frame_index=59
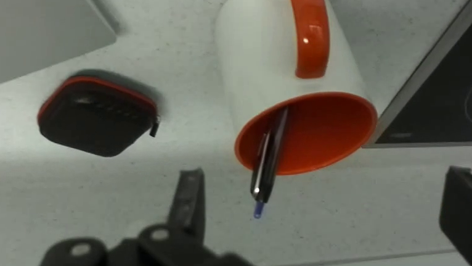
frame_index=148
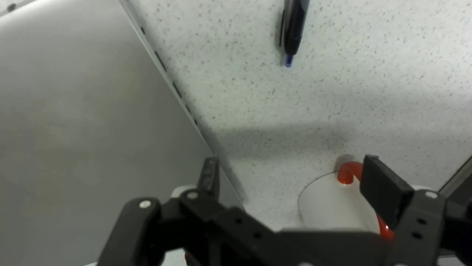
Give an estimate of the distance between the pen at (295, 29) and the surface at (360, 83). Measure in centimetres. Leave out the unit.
8.1
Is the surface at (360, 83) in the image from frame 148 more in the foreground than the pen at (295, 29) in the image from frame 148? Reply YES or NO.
NO.
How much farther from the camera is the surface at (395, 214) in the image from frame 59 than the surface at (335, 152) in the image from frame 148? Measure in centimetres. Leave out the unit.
22.9
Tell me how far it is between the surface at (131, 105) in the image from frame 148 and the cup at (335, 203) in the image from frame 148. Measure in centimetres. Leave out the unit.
19.9
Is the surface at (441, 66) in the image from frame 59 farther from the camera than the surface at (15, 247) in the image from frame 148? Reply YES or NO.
YES.
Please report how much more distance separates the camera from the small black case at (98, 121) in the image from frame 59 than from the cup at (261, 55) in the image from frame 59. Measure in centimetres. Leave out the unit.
8.0
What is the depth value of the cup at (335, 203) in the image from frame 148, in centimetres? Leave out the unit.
25.7
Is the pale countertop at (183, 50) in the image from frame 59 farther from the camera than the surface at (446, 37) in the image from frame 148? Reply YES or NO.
YES.
